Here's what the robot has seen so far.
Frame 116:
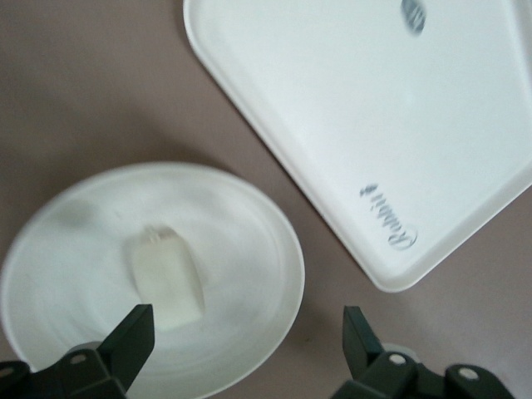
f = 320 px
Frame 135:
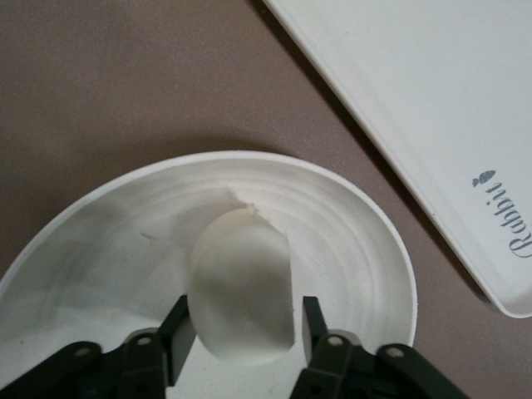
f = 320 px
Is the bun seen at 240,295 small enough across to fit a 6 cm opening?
Yes
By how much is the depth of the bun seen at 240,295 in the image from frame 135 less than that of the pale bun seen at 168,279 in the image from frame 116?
11.0 cm
